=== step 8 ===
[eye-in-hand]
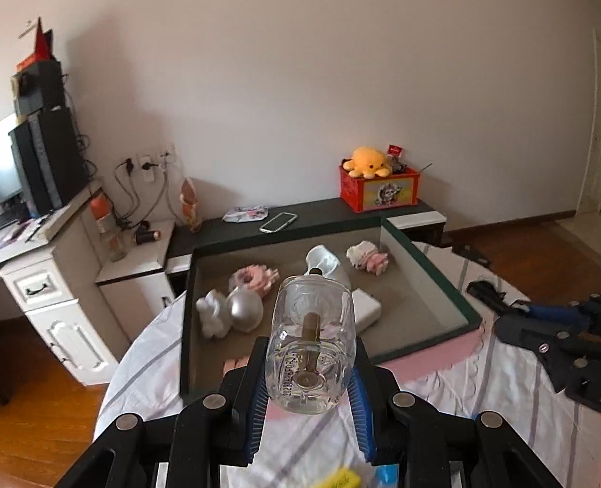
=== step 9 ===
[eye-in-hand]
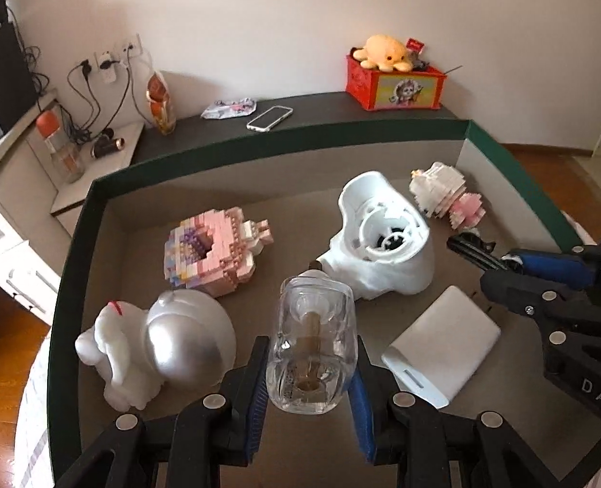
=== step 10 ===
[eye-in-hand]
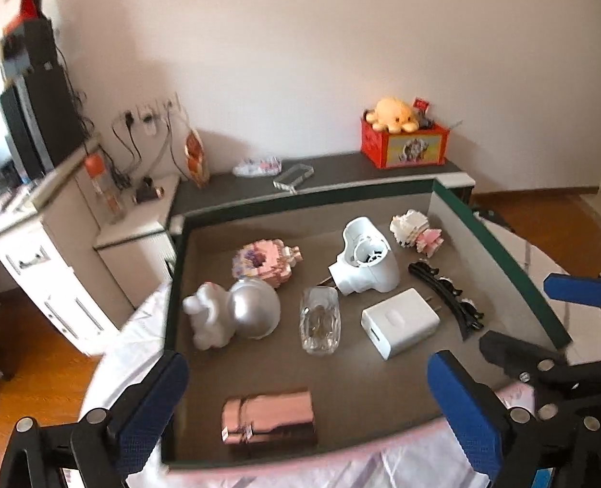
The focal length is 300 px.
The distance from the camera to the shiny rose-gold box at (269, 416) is 14.0 centimetres.
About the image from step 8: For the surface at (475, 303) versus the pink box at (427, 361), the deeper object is the surface at (475, 303).
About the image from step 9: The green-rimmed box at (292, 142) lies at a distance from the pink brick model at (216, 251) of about 8.4 centimetres.
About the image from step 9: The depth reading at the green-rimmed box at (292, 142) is 17.9 centimetres.
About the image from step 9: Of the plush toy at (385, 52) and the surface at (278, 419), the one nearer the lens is the surface at (278, 419).
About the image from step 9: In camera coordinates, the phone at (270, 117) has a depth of 91.3 centimetres.
